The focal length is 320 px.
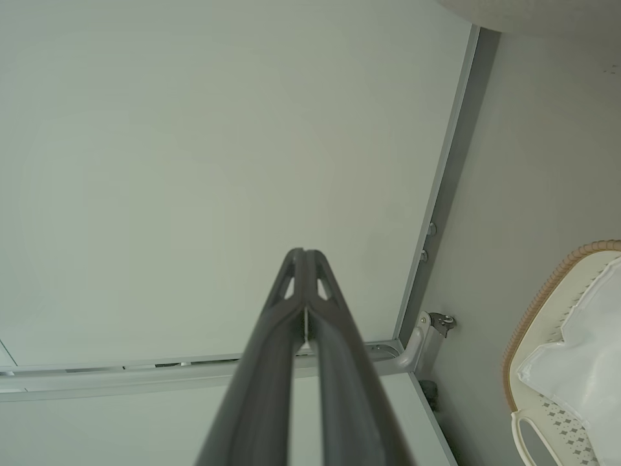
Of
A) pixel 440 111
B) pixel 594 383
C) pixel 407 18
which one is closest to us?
pixel 594 383

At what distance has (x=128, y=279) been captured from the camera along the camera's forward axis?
0.780 meters

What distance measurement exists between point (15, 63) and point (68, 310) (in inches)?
23.58

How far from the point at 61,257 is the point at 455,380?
3.389 ft

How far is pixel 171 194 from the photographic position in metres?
0.687

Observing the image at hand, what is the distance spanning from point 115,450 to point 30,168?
25.16 inches

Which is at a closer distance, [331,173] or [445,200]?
[331,173]

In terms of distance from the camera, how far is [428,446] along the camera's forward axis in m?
0.747

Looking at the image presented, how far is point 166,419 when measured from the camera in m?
0.747

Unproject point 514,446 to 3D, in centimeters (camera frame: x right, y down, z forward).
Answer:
(40.8, 42.8, 63.8)

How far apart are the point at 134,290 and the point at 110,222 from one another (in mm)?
202

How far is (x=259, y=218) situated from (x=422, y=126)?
0.415 m

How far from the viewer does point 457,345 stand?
0.826 meters

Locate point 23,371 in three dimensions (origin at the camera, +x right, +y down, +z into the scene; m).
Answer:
(-0.845, 0.410, 0.866)

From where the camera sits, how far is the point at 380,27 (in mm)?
586

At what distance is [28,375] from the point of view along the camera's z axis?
2.661 ft

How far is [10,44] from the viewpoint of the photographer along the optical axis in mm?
505

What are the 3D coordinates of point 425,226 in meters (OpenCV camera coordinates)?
(0.293, -0.017, 0.828)

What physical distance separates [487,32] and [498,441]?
2.789ft

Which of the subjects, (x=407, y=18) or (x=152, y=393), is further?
(x=152, y=393)

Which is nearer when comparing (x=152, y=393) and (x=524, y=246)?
(x=524, y=246)

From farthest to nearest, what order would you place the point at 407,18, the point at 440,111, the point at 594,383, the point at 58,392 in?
1. the point at 58,392
2. the point at 440,111
3. the point at 407,18
4. the point at 594,383

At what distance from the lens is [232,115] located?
0.630m
